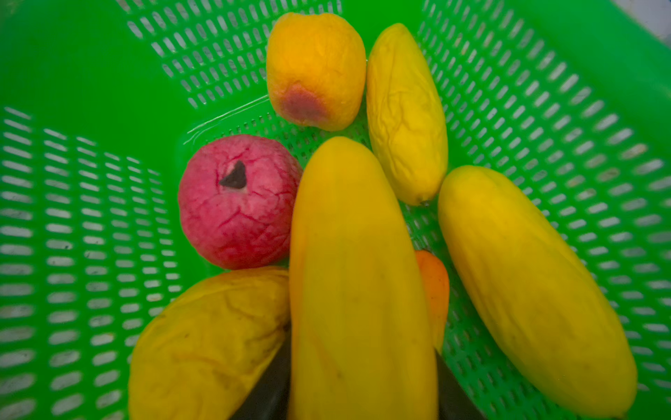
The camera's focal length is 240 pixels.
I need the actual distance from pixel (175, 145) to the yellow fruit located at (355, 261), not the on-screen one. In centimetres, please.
18.4
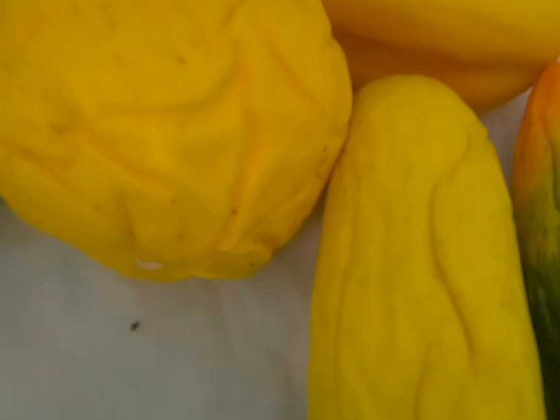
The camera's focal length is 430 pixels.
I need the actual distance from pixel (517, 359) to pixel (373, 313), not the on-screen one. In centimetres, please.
2.6
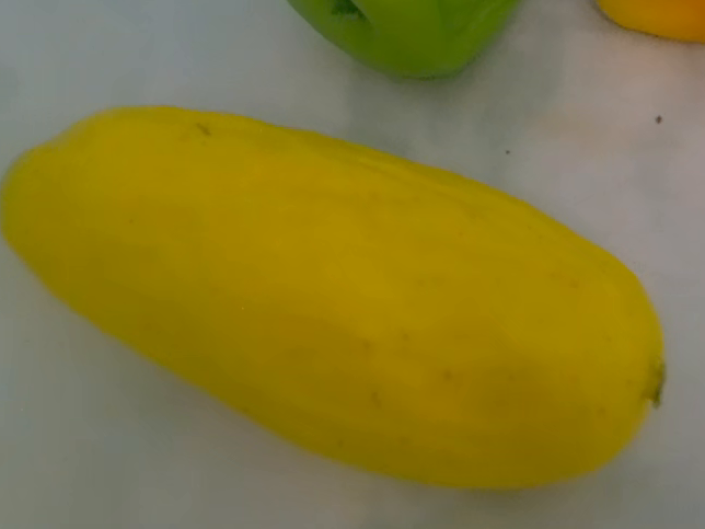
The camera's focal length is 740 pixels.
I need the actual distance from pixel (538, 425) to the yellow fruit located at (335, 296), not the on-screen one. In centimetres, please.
3.9
